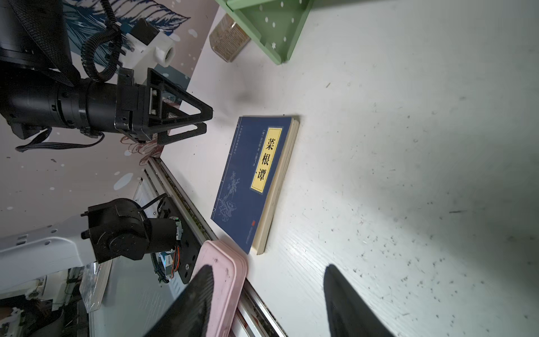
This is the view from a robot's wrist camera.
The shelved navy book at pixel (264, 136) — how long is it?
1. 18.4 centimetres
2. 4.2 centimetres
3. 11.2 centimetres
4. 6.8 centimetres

1

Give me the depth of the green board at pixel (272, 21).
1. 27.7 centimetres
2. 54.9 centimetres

1

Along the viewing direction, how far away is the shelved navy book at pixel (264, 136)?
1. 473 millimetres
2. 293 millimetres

2

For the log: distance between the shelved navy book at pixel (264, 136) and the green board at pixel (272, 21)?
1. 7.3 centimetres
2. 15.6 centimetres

2

